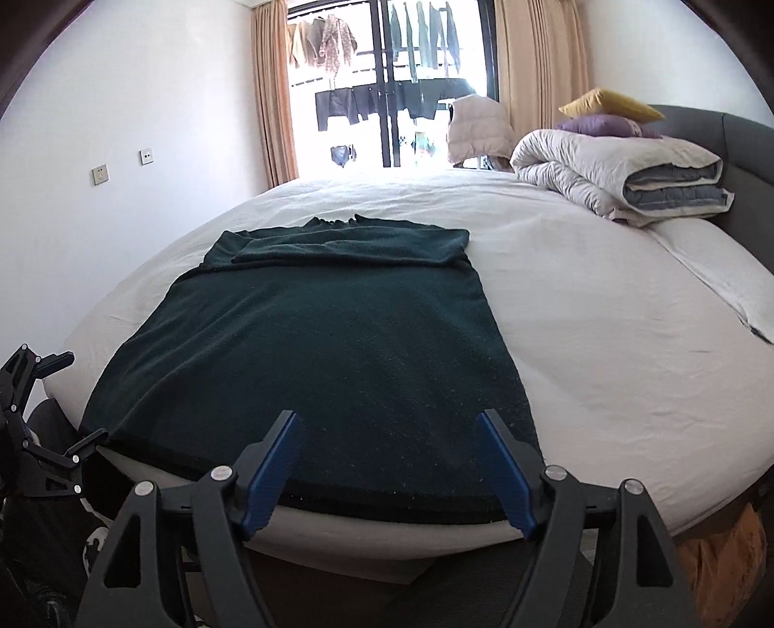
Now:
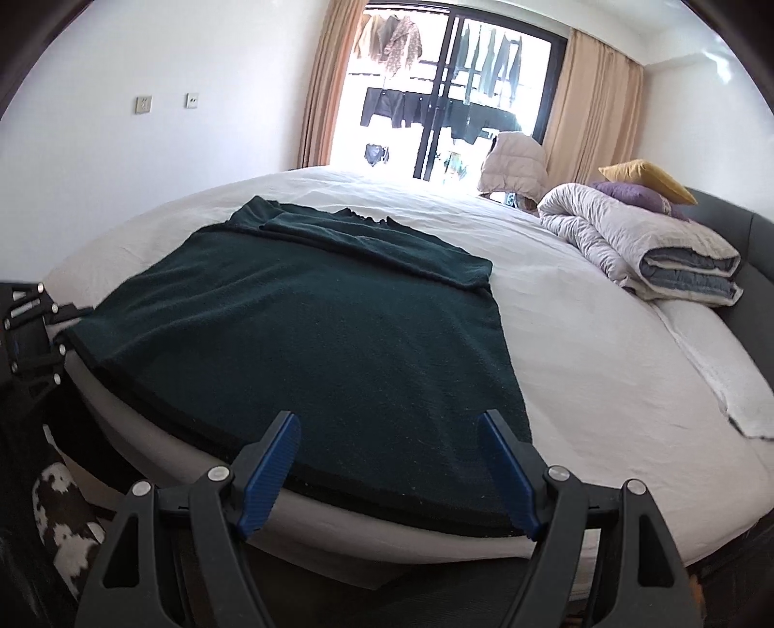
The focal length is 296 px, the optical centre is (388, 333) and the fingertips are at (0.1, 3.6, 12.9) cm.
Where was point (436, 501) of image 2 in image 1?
[429, 493]
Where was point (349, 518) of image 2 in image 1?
[348, 524]
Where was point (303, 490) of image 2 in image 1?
[298, 504]
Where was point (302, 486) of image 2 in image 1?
[297, 500]
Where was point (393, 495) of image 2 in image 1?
[383, 495]
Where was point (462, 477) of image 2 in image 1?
[452, 463]
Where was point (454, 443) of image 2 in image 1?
[442, 429]
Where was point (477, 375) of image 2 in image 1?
[460, 351]
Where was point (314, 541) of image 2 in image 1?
[321, 550]
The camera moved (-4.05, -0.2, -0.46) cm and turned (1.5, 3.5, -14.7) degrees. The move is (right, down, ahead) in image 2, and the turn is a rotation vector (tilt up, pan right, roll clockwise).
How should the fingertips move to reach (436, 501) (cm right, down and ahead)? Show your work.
Match in image 1: (429, 493)
Lens distortion: too large to triangulate
Estimated depth ≈ 16.2 cm
Right of the camera ≈ 3.0 cm
Down from the camera ≈ 10.5 cm
From the fingertips = (right, down, depth) − fingertips = (3.0, 10.5, 16.2) − (0.1, 3.6, 12.9) = (2.9, 6.9, 3.3) cm
If I closed now, would that point be between the fingertips? no
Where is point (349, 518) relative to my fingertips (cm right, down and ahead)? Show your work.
Match in image 1: (348, 524)
Lens distortion: too large to triangulate
Estimated depth ≈ 15.0 cm
Right of the camera ≈ -2.3 cm
Down from the camera ≈ 11.0 cm
From the fingertips = (right, down, depth) − fingertips = (-2.3, 11.0, 15.0) − (0.1, 3.6, 12.9) = (-2.4, 7.4, 2.1) cm
If I closed now, would that point be between the fingertips? no
